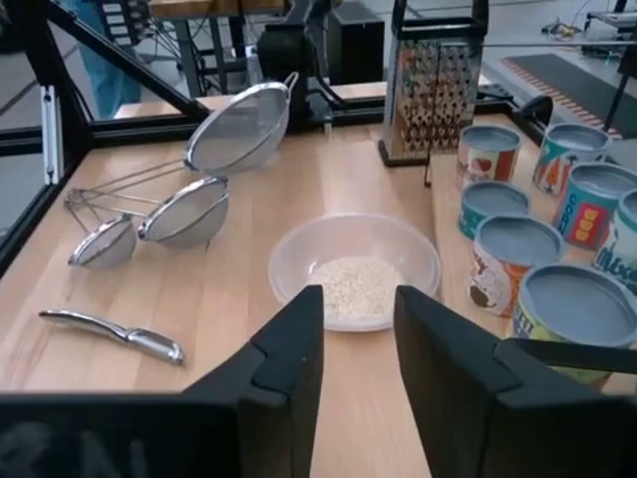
Query: Measure the sideways offset of the cans at 522,244 from the jaws. In cm, please.
Result: right: 14 centimetres
Query: What's the forward offset of the cans at 522,244 from the fingertips along the tool axis, in cm?
Result: 21 centimetres
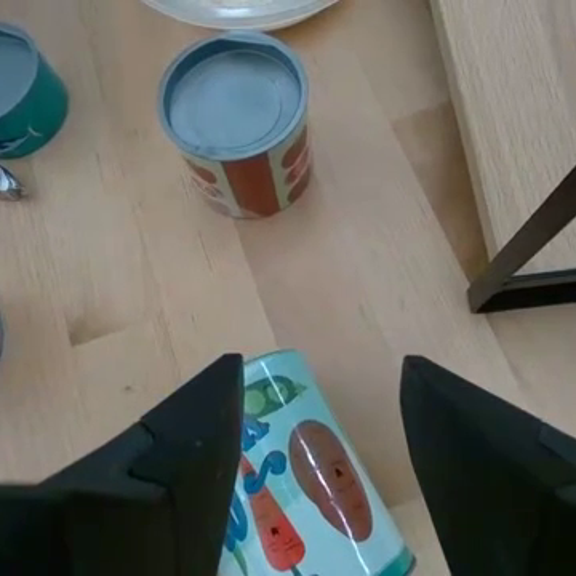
Query: Measure the sideways offset of the red-labelled can at 236,119 from the jaws. In cm, please.
Result: left: 3 centimetres
Query: What's the forward offset of the red-labelled can at 236,119 from the fingertips along the tool axis, in cm?
Result: 13 centimetres
